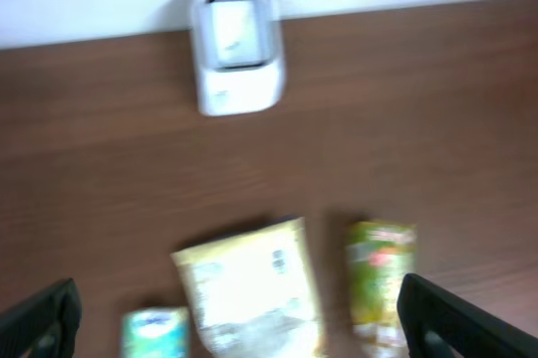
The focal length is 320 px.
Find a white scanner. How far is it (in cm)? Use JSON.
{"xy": [237, 41], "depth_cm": 36.6}
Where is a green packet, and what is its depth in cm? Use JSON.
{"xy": [382, 242], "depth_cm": 34.8}
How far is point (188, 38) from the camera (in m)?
0.447
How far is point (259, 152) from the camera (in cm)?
41.2
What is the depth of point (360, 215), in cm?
40.3
